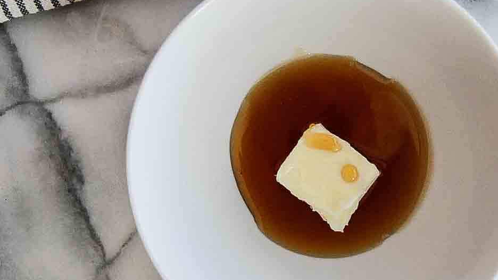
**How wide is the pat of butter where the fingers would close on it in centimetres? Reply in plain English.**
3.4cm, roughly.

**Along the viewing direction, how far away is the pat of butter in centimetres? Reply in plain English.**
About 46.9cm from the camera.

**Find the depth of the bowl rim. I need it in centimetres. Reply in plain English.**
43.9cm, roughly.

